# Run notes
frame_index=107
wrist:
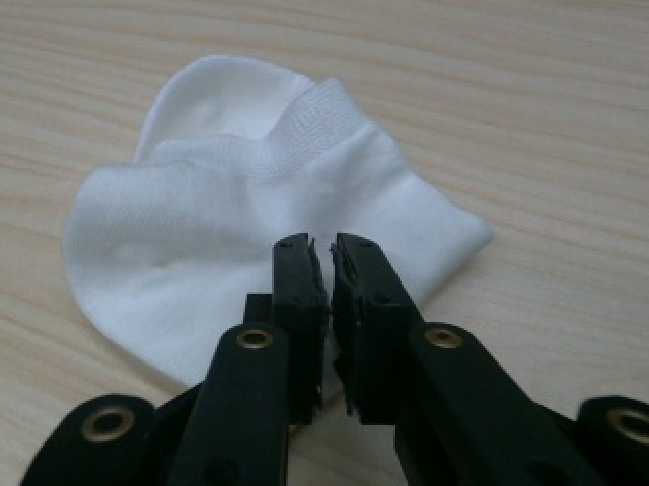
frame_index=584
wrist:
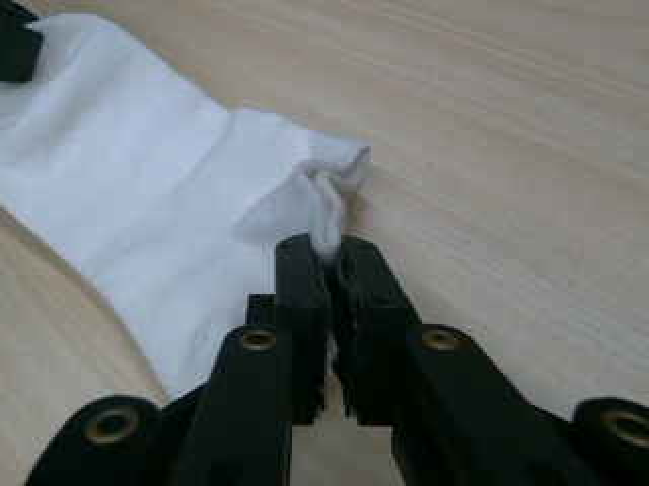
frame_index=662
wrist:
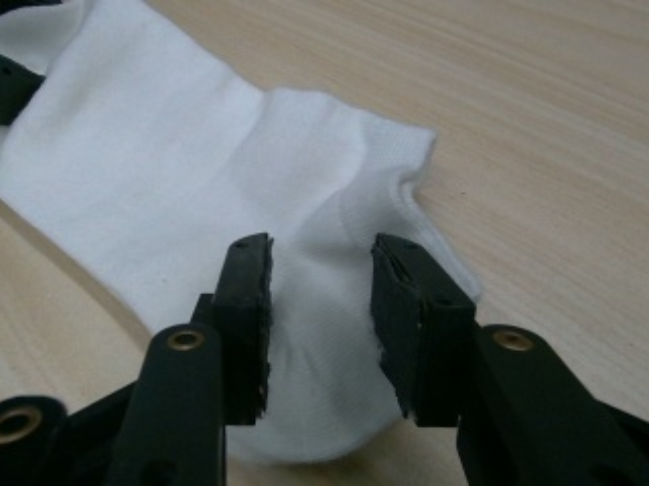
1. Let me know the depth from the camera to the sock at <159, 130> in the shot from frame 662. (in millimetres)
~137 mm.
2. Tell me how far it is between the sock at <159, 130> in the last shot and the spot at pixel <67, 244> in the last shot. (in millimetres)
~45 mm.
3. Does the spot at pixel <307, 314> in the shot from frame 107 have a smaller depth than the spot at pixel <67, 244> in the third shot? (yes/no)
Yes.
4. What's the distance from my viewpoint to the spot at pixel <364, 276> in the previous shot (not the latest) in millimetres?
~84 mm.
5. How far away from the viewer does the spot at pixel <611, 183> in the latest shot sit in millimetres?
~134 mm.
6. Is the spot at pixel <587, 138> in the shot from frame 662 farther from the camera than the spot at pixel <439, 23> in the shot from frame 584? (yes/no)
No.
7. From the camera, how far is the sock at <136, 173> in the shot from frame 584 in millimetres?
~156 mm.
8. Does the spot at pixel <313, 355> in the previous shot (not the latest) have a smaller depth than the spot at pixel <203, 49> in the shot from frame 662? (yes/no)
Yes.
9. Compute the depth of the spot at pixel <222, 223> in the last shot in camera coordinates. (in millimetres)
~115 mm.
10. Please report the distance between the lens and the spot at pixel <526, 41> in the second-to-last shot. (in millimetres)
~174 mm.
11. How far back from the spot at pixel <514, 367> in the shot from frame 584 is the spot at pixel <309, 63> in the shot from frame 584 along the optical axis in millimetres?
~58 mm.
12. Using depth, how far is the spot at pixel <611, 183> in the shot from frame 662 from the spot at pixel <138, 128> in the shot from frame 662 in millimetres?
~143 mm.
